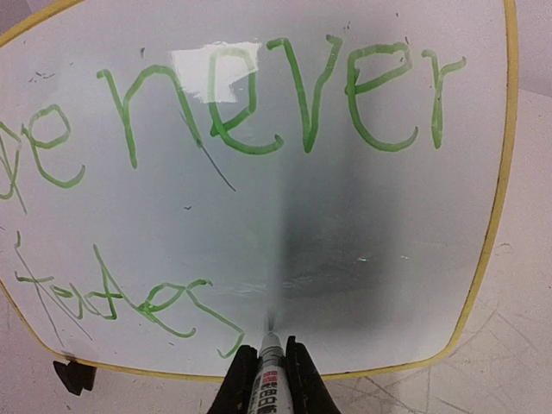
[INFO] camera depth of the marker at [268, 383]: 6.9 cm.
[INFO] camera distance the point at [368, 393] minus the point at [248, 360]: 8.4 cm.
[INFO] direct distance the marker at [268, 383]–the point at [238, 400]: 1.0 cm.
[INFO] estimated depth of the point at [397, 109]: 9.5 cm.
[INFO] the point at [216, 348] z distance from camera: 15.3 cm.
[INFO] line length the point at [291, 175] to the point at [62, 378]: 22.4 cm.
